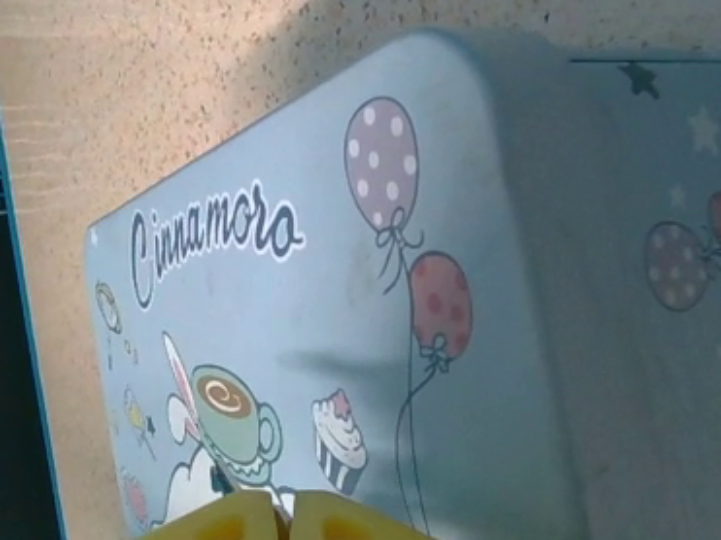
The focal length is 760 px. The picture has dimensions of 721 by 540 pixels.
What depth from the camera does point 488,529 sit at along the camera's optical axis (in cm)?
9.1

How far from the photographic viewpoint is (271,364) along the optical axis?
129mm

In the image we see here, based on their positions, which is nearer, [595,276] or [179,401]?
[595,276]

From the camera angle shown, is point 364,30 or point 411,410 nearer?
point 411,410

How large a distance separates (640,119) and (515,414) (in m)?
0.042

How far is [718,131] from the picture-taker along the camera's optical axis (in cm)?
10.9

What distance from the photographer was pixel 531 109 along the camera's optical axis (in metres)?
0.086

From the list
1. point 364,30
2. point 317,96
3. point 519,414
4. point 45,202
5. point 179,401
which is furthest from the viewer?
point 45,202

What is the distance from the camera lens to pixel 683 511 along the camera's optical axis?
3.62 inches

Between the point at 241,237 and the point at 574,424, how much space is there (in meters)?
0.069

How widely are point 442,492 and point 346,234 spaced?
0.036m

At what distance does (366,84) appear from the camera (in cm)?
9.8

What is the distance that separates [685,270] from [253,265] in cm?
6.6

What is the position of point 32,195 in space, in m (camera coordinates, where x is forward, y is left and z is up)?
(0.596, 0.269, 0.061)

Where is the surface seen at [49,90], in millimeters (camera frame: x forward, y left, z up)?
(514, 220, 127)

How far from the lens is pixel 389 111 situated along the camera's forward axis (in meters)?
0.095

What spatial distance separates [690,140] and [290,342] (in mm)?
64

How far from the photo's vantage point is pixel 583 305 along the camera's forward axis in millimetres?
85

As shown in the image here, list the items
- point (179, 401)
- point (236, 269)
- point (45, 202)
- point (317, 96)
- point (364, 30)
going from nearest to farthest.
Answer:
point (317, 96)
point (236, 269)
point (179, 401)
point (364, 30)
point (45, 202)

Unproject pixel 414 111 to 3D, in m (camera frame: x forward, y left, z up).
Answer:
(0.091, -0.006, 0.019)

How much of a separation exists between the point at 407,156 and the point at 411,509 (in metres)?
0.047

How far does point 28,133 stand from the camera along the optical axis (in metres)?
0.581

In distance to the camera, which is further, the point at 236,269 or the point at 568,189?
the point at 236,269
